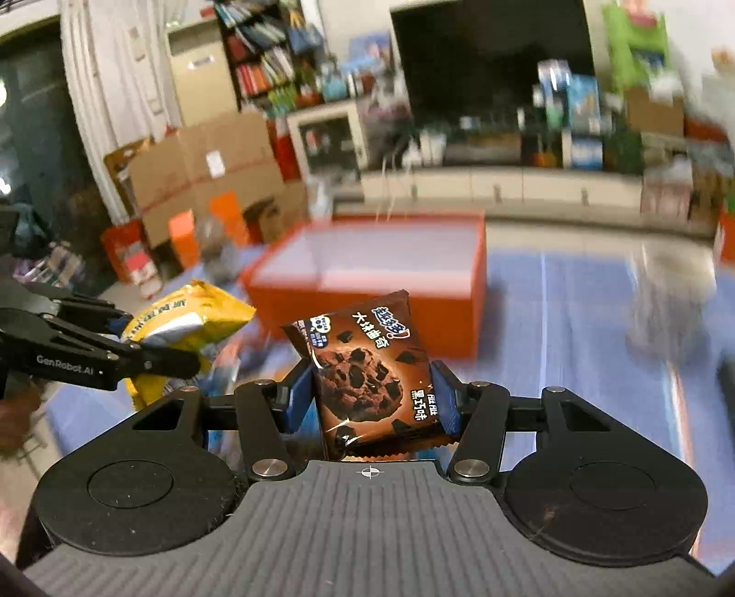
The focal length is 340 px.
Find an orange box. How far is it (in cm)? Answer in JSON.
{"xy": [345, 260], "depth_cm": 40.3}
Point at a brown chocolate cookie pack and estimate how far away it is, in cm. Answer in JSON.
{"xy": [376, 401], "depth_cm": 11.6}
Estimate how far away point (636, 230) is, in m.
1.22
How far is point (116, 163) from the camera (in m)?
1.58
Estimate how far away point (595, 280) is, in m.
0.42
